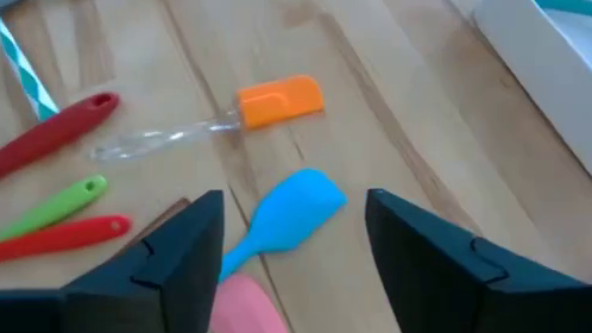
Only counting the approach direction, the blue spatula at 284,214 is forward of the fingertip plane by 13.2 centimetres.
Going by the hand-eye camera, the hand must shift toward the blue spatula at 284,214 down.
